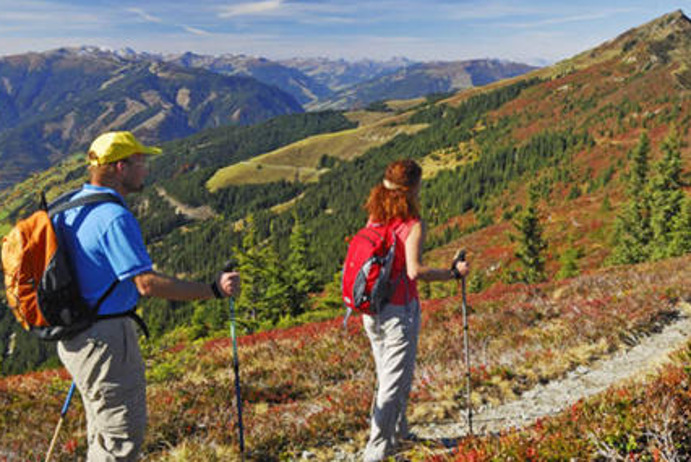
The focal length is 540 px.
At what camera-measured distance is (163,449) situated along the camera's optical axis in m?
7.65

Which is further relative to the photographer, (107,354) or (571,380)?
(571,380)

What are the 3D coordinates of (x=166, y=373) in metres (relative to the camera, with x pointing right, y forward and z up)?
(-3.53, 11.45, -2.87)

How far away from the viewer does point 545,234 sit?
74809 mm

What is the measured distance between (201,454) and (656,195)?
46.6m

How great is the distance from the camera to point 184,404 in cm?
884

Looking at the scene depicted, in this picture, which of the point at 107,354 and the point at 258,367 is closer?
the point at 107,354

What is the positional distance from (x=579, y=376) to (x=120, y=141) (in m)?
8.75

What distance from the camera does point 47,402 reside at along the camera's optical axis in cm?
916

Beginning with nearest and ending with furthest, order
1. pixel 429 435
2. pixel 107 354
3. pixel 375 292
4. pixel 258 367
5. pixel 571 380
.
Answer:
pixel 107 354 < pixel 375 292 < pixel 429 435 < pixel 571 380 < pixel 258 367

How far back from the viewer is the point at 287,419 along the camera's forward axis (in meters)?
8.08

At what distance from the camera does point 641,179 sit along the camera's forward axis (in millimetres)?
57067

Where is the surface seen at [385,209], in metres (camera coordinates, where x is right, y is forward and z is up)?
(0.46, 5.85, 0.23)

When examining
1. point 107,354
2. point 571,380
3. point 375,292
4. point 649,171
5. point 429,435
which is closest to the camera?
point 107,354

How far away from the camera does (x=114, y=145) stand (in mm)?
4943

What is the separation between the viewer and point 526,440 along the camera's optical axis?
5578 mm

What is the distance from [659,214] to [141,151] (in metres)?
46.7

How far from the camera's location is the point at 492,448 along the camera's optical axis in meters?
5.66

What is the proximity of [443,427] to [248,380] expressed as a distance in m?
4.17

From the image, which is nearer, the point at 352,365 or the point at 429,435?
the point at 429,435

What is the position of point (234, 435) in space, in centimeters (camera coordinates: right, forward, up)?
(-146, 769, -279)

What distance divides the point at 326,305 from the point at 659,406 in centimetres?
3458

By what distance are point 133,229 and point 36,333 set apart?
104cm
